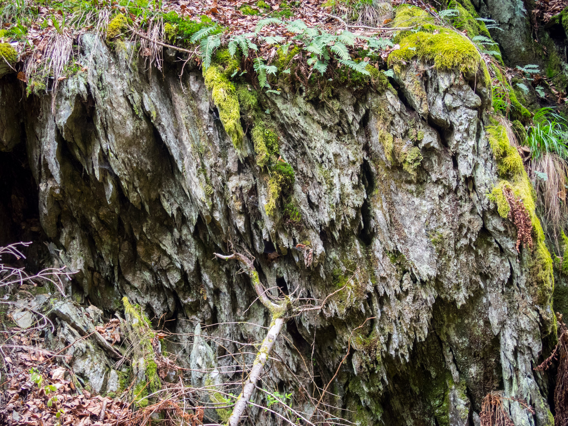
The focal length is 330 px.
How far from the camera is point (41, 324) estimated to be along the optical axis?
445 centimetres

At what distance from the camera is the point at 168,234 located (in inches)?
208

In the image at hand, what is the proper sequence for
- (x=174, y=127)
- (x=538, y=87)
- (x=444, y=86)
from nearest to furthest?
(x=444, y=86)
(x=174, y=127)
(x=538, y=87)

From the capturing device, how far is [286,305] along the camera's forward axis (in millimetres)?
4142

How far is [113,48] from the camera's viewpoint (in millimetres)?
4478

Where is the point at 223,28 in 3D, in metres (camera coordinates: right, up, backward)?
(-0.84, 2.58, -4.63)

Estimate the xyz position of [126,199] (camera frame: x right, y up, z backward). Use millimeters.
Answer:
(-2396, 206, -5100)

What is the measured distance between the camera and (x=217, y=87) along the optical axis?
14.2ft

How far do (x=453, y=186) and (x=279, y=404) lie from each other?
3882 millimetres

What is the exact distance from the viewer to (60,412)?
11.1 feet

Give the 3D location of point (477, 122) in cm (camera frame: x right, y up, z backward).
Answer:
(240, 111, -398)

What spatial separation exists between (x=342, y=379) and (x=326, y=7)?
19.1 ft

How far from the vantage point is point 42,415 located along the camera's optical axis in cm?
343

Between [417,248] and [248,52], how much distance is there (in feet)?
11.3

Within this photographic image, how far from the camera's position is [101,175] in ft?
15.5

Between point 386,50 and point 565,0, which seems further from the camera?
point 565,0

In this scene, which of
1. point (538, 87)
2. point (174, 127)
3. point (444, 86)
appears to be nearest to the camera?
point (444, 86)

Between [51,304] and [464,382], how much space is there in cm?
573

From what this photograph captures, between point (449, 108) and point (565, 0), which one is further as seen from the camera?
point (565, 0)

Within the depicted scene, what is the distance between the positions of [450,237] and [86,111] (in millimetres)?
5082

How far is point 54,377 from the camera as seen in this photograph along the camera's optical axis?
3.90 metres

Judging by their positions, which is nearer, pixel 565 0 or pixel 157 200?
pixel 157 200

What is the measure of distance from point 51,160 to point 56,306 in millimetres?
2045
